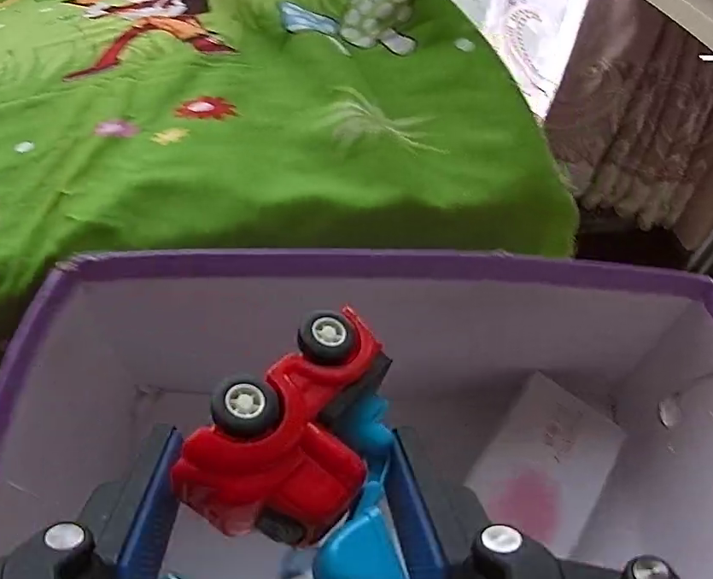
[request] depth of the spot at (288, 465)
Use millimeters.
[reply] Roughly 96 millimeters.
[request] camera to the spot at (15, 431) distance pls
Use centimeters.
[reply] Roughly 15.0 centimeters.
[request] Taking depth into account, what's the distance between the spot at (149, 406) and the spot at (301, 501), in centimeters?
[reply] Roughly 19.7 centimeters.
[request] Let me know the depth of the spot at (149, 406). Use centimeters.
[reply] Roughly 26.3 centimeters.
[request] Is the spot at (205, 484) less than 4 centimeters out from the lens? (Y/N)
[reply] N.
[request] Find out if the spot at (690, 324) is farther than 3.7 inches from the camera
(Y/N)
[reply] Y.
